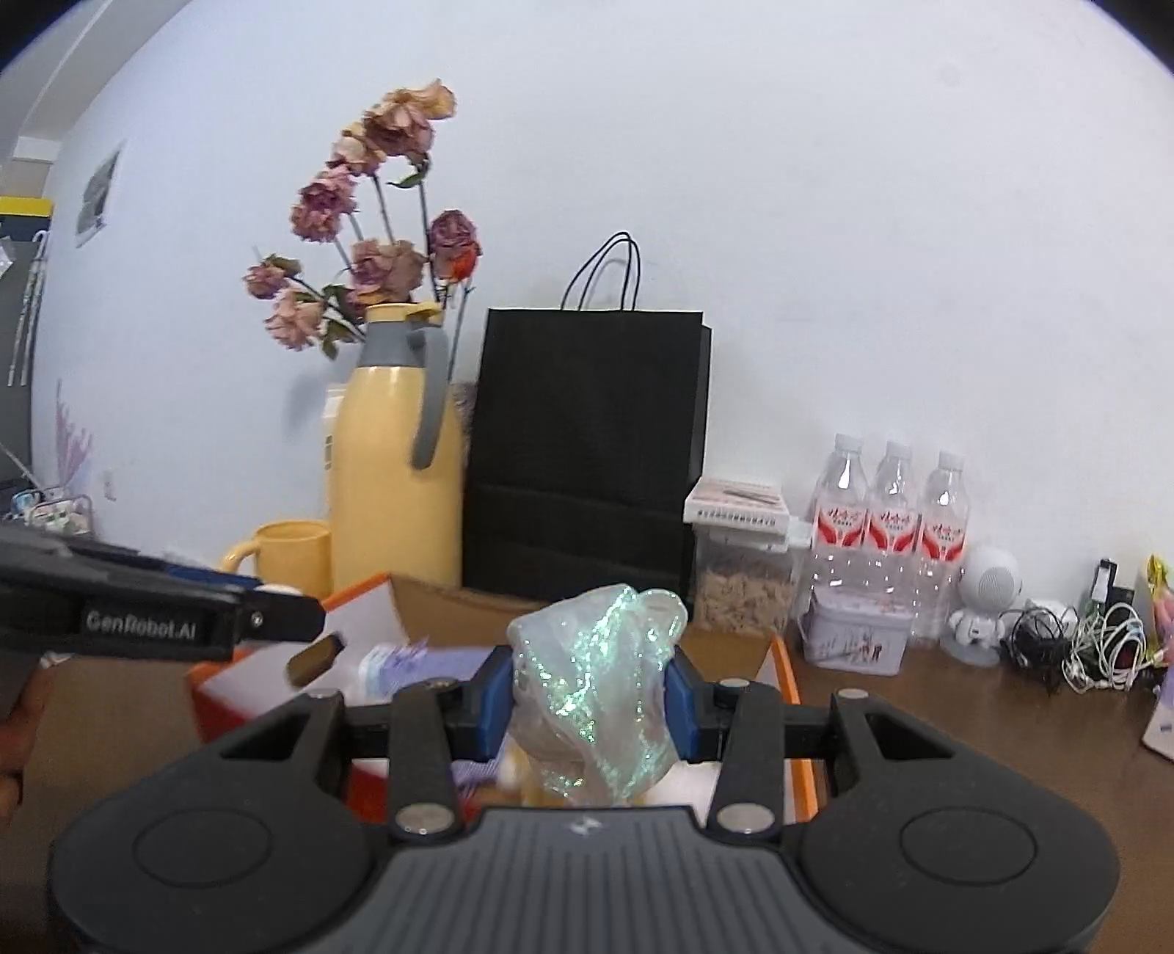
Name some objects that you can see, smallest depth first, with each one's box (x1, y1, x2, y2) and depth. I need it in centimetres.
- dried pink flower: [363, 98, 434, 167]; 35.8 cm
- dried pink flower: [382, 79, 456, 120]; 36.8 cm
- dried pink flower: [328, 123, 387, 176]; 46.1 cm
- dried pink flower: [291, 164, 357, 242]; 46.4 cm
- yellow thermos jug: [328, 303, 462, 591]; 47.5 cm
- white small box: [801, 586, 913, 676]; 47.9 cm
- white small box: [683, 478, 790, 536]; 48.2 cm
- dried pink flower: [429, 210, 482, 283]; 48.6 cm
- dried pink flower: [351, 239, 427, 307]; 49.1 cm
- yellow mug: [220, 520, 332, 600]; 50.4 cm
- clear plastic water bottle: [911, 451, 969, 646]; 51.3 cm
- clear plastic food container: [693, 525, 810, 636]; 51.4 cm
- dried pink flower: [265, 288, 324, 350]; 51.9 cm
- clear plastic water bottle: [863, 441, 919, 605]; 52.8 cm
- clear plastic water bottle: [811, 434, 868, 589]; 54.6 cm
- black paper bag: [464, 309, 710, 600]; 56.4 cm
- dried pink flower: [244, 263, 288, 299]; 57.9 cm

